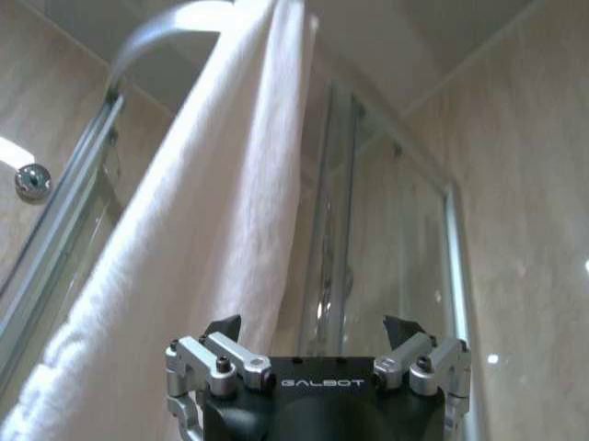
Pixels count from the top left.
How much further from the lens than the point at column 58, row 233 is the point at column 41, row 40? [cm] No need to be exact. 46
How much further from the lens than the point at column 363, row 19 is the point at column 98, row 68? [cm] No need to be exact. 19
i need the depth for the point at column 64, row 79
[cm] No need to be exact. 106
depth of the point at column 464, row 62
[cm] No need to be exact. 99
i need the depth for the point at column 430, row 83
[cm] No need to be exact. 106
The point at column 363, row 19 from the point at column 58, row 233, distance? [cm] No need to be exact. 92
